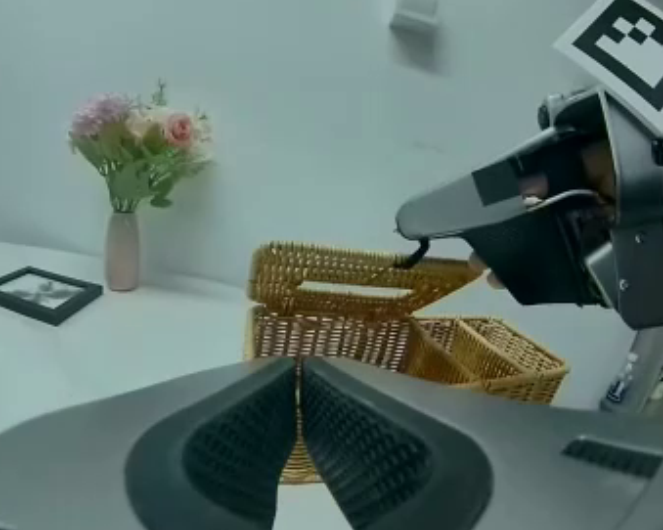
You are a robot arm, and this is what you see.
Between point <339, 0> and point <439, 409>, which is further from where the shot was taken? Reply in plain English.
Farther: point <339, 0>
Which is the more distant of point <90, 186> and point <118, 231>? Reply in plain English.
Farther: point <90, 186>
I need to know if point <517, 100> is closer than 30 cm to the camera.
no
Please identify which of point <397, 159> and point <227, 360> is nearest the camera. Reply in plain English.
I'd say point <227, 360>.
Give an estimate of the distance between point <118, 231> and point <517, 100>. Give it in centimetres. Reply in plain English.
It comes to 84.4 cm.
